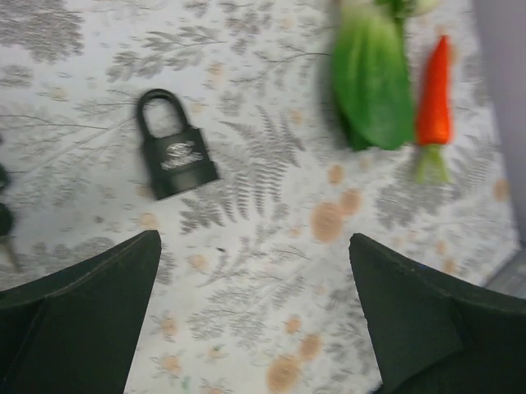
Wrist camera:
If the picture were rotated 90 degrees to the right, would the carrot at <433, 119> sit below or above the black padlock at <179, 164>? below
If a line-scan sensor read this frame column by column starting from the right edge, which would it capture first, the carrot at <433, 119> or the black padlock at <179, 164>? the carrot
